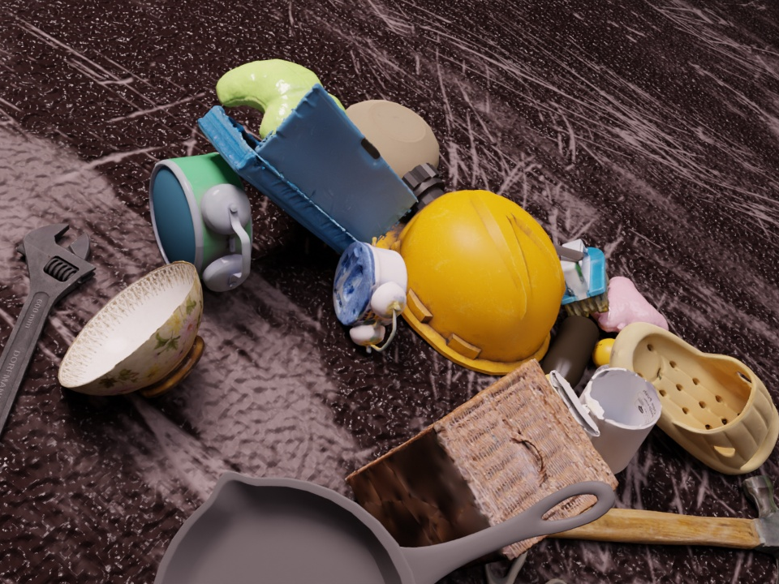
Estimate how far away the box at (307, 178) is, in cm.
76.2
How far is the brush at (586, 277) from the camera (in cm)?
92.3
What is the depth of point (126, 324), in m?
0.616
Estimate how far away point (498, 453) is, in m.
0.551
